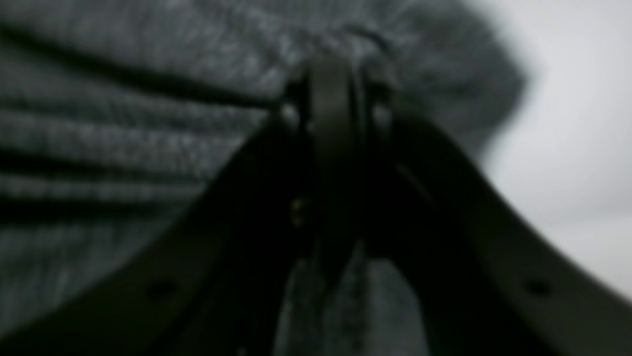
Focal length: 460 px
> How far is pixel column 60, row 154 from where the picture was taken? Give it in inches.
about 5.4 inches
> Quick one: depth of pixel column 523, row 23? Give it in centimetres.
about 13.2 centimetres
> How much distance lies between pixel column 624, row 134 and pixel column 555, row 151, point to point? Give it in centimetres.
about 2.2 centimetres
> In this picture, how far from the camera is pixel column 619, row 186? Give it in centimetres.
about 12.5 centimetres
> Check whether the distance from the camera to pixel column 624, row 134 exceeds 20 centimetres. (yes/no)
no
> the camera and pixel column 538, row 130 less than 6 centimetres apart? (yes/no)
no
